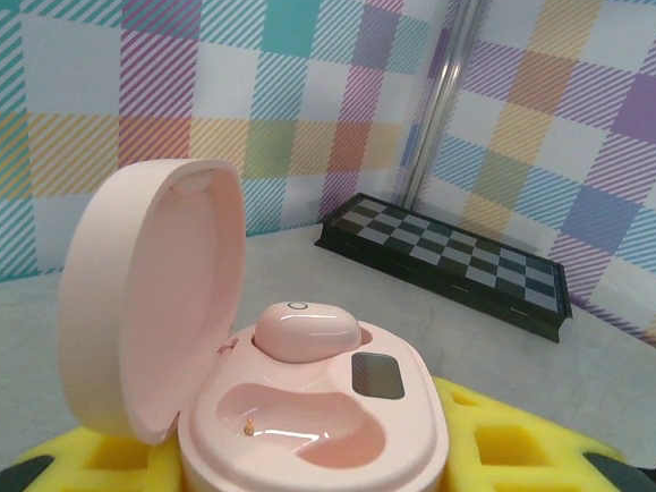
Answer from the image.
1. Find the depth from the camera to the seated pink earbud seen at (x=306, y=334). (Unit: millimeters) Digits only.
82
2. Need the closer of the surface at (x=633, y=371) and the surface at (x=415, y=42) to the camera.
surface at (x=633, y=371)
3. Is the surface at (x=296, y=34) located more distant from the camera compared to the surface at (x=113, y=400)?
yes
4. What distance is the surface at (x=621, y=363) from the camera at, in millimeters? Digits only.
580
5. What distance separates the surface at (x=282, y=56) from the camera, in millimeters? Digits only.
585
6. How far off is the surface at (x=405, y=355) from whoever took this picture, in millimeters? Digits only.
84
